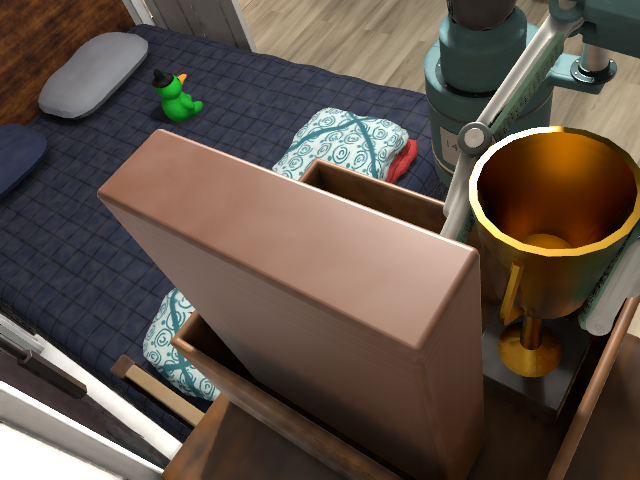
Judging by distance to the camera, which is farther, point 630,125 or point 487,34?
point 630,125

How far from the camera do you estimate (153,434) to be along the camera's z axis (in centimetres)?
139.3

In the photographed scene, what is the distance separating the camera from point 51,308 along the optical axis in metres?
2.14

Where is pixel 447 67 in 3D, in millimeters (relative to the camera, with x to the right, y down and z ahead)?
(276, -374, 1247)

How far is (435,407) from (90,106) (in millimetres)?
2767

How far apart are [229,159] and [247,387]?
187 millimetres

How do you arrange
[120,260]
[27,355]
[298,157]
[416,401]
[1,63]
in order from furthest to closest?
[1,63]
[120,260]
[298,157]
[27,355]
[416,401]

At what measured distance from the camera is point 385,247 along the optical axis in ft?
0.89

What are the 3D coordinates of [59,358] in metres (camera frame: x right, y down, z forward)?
(-0.720, 0.327, 1.589)

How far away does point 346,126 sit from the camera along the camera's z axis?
2.11m

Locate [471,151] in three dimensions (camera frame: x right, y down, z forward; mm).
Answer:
(87, -51, 331)

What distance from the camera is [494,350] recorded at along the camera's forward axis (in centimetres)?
46.2

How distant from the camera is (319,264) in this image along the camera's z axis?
274mm

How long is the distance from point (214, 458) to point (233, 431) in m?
0.03

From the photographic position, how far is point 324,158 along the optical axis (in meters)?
2.00

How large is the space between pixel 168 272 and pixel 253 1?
146.72 inches

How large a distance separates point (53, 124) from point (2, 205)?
508mm

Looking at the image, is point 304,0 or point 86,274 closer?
point 86,274

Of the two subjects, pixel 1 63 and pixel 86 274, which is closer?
pixel 86 274

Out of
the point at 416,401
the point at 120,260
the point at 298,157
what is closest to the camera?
the point at 416,401

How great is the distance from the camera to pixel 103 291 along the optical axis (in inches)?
83.51

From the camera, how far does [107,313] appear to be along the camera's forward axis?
207.0 cm

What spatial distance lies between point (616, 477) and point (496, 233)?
1.003 feet
